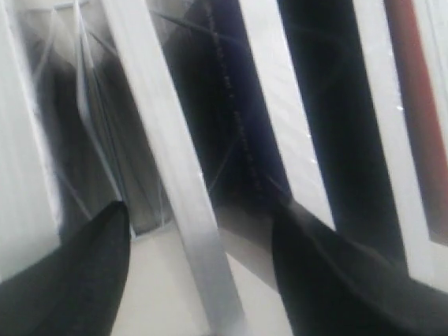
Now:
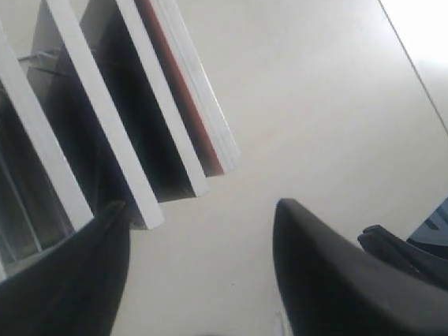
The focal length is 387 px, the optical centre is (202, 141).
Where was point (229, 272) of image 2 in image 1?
hidden
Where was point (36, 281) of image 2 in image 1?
on the gripper
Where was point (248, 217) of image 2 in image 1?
hidden
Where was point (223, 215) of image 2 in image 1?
hidden
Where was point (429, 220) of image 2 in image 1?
out of view
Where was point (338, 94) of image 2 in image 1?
out of view
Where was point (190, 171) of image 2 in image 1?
[410, 242]
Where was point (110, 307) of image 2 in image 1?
on the gripper
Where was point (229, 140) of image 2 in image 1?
out of view
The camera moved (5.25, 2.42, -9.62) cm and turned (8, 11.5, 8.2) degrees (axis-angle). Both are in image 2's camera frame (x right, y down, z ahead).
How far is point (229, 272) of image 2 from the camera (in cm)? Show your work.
Match in image 1: hidden, so can't triangulate
Estimated depth ≈ 44.5 cm
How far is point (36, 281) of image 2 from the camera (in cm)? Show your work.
Match in image 1: it moves with the camera, so can't triangulate
Estimated depth ≈ 7.1 cm
